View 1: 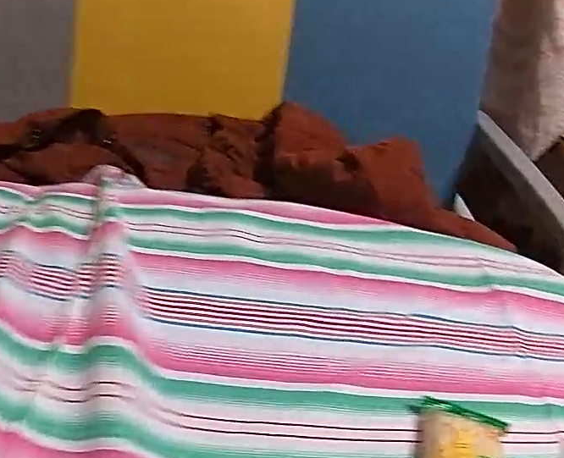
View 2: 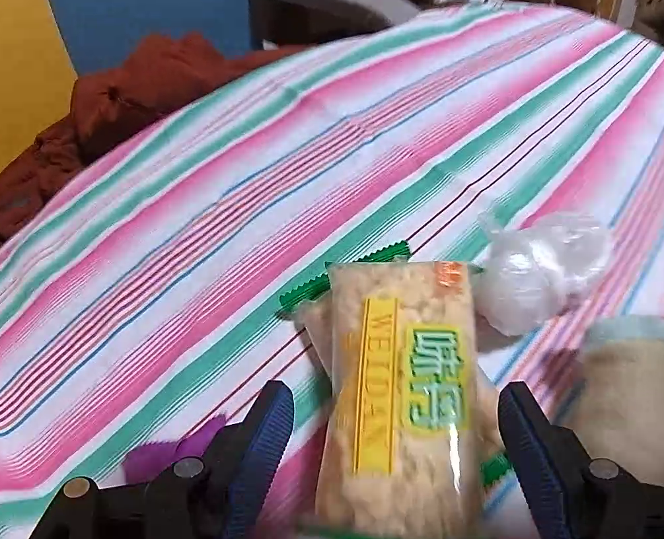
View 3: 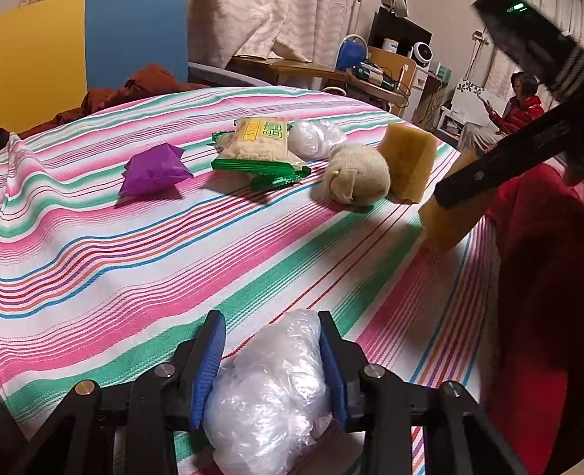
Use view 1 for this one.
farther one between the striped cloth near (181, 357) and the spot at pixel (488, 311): the spot at pixel (488, 311)
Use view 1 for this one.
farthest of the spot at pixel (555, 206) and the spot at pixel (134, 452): the spot at pixel (555, 206)
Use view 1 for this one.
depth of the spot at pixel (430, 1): 88 centimetres
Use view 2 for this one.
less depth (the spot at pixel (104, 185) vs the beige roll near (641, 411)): the beige roll near (641, 411)
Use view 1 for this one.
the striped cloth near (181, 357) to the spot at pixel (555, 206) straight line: 63 centimetres
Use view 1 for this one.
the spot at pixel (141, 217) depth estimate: 41 centimetres
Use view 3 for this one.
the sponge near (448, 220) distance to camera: 17 centimetres
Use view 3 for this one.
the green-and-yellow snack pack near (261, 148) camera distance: 20 centimetres
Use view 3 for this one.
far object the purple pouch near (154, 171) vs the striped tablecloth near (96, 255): the purple pouch
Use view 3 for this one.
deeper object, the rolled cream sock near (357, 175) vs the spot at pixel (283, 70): the spot at pixel (283, 70)
